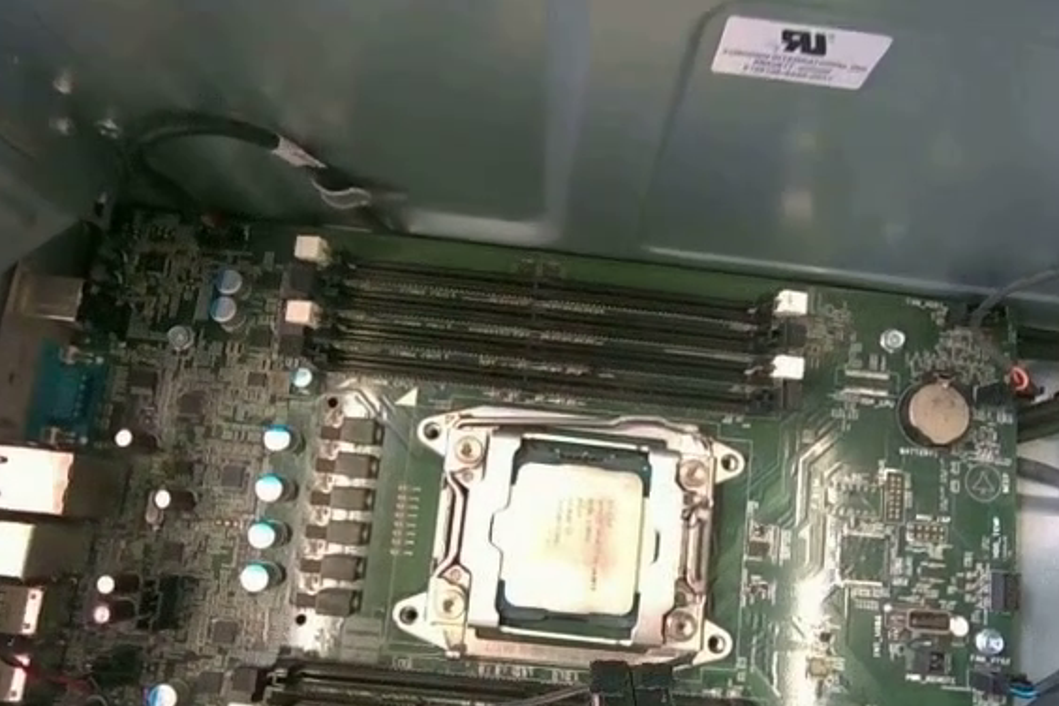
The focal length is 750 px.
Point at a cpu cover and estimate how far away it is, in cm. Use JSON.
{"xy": [690, 536], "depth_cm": 22.8}
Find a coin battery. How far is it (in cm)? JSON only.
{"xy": [936, 408], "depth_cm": 23.8}
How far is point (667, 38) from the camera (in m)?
0.14
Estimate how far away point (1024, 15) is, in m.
0.12
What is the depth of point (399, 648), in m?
0.22
